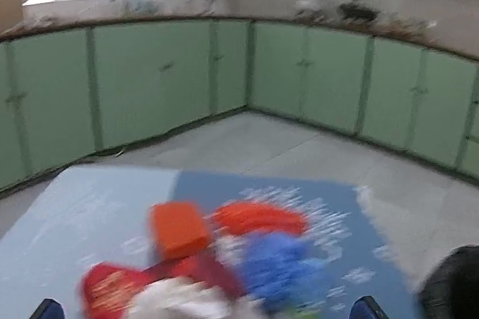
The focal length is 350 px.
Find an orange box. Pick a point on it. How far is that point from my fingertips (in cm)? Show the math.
Where the fingertips would meet: pixel (206, 290), depth ≈ 13.1 cm
Orange box: pixel (180, 229), depth ≈ 42.8 cm
Ahead = object depth - fingertip depth = 42.8 - 13.1 = 29.7 cm
Right of the fingertips ≈ -3.3 cm
Down from the fingertips ≈ 0.3 cm
Distance = √(ahead² + right² + down²) = √(29.7² + (-3.3)² + 0.3²) = 29.9 cm
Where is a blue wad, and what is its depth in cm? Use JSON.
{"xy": [279, 268], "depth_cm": 31.2}
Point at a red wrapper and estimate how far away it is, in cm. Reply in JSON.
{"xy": [109, 297], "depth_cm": 32.2}
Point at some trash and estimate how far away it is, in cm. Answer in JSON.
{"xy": [202, 291], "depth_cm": 28.0}
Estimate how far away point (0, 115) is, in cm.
135.0
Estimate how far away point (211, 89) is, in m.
2.303
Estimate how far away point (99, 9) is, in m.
1.996
